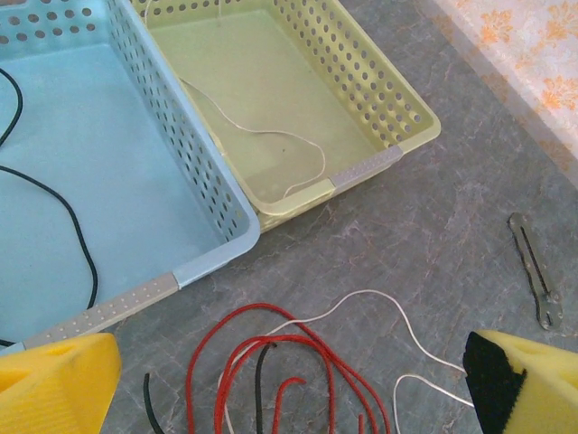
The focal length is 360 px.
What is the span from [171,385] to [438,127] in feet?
1.032

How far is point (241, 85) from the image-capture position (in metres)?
0.393

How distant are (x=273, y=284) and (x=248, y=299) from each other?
0.026m

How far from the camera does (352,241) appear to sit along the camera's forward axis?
35.2 cm

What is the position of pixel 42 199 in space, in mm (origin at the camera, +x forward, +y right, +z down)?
(285, -195, -15)

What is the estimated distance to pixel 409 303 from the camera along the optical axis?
340 millimetres

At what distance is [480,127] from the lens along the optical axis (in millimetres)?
484

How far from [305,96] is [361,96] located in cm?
6.5

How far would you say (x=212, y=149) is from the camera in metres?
0.253

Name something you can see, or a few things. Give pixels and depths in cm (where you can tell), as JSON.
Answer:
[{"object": "small metal strip", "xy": [533, 271], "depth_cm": 39.7}, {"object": "white strand", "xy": [405, 317]}]

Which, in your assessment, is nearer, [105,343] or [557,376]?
[557,376]

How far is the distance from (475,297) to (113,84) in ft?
1.389

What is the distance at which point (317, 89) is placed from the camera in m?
0.423

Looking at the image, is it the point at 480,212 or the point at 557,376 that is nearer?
the point at 557,376

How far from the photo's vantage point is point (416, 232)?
379 millimetres

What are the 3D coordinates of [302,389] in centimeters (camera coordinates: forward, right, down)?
(28.2, 1.5, 13.7)

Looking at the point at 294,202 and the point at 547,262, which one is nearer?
the point at 294,202

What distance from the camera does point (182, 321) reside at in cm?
27.9
